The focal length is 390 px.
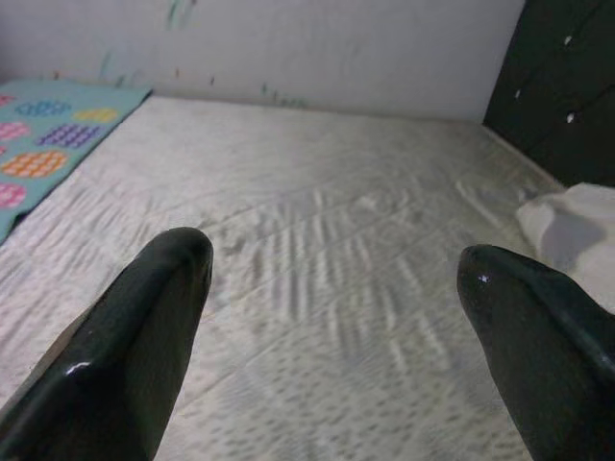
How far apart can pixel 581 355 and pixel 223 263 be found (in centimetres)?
58.8

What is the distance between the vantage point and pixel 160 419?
75mm

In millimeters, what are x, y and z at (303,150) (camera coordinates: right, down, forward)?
(-22, -209, 1028)

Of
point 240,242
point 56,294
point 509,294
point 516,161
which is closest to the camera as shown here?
point 509,294

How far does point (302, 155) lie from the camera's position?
1.003 meters

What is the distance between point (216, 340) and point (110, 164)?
22.13 inches

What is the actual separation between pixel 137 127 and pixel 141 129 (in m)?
0.014

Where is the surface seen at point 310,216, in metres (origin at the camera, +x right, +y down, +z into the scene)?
(-0.001, -0.026, 0.764)

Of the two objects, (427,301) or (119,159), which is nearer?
(427,301)

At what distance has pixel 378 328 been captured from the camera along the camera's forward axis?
53.7 cm

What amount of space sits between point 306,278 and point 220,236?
17.5cm

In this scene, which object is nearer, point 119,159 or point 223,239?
point 223,239

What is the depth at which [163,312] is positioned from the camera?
0.071m

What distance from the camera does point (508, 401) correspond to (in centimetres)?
8.1

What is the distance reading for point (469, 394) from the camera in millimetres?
465

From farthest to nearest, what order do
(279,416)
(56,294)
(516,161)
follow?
(516,161), (56,294), (279,416)

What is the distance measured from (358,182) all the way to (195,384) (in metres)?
0.597

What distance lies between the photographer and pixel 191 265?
0.281 ft

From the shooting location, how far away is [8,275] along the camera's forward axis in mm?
547

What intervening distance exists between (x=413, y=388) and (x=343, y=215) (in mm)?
388

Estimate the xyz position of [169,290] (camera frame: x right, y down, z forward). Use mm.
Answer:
(-27, 11, 74)

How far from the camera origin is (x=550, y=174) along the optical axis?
3.501ft

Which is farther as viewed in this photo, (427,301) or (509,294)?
(427,301)
